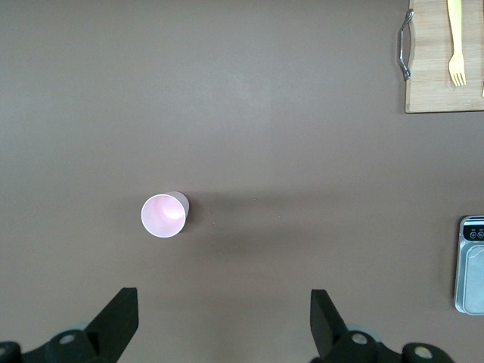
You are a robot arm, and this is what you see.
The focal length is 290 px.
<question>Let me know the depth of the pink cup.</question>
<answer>about 57.8 centimeters</answer>
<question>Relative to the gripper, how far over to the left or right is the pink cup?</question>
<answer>left: 14.6 centimeters</answer>
